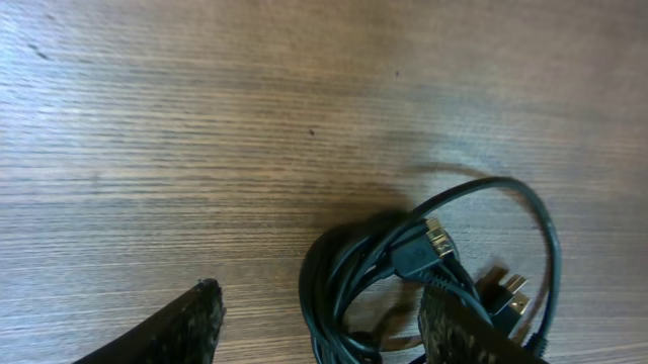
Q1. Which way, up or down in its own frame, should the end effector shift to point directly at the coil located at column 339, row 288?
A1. down

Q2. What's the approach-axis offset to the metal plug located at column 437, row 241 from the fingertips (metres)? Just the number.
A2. 0.052

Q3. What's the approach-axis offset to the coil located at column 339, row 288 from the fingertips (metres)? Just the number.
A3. 0.043

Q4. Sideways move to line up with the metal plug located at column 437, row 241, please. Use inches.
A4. right by 2.1

